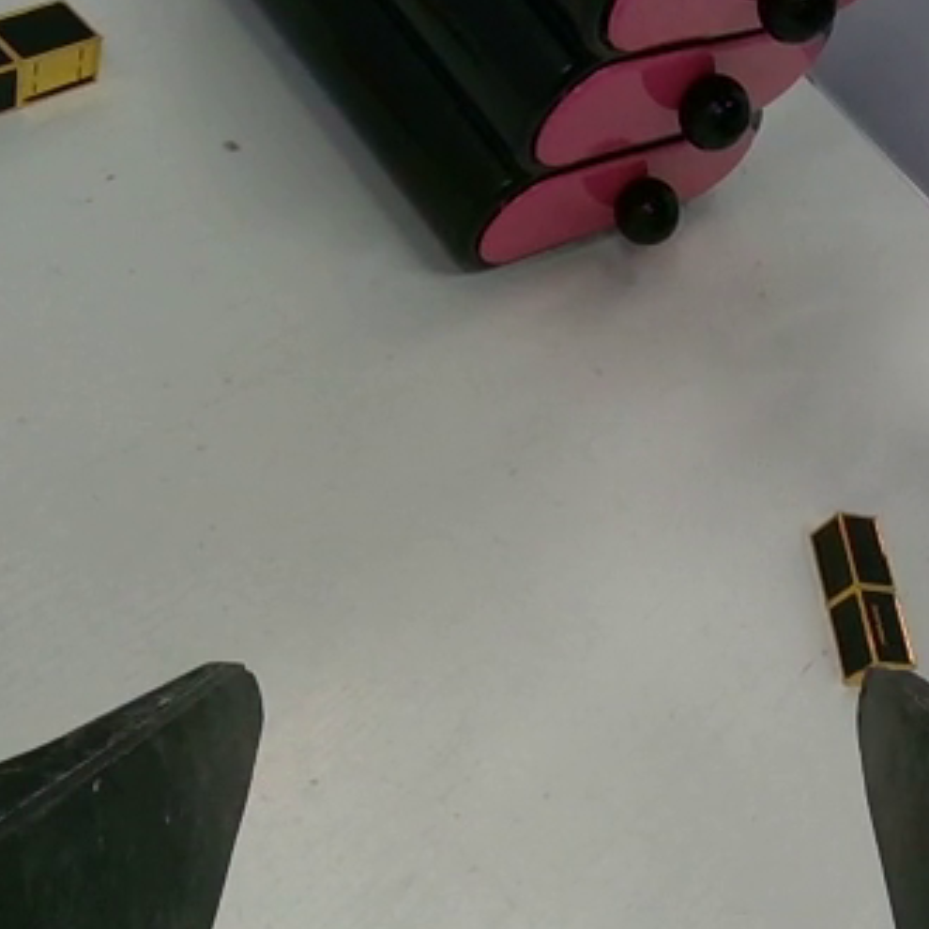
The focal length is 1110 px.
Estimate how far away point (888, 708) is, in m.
0.137
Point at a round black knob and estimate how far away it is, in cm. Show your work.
Location: (798, 1)
Edges: (758, 1), (837, 1)
Apparent size = 837 − 758 = 79 px
True size ≈ 3.0 cm
Depth = focal length × true size / apparent size = 1110 × 3.0 / 79 = 42.2 cm
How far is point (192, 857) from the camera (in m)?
0.129
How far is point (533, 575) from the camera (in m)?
0.430
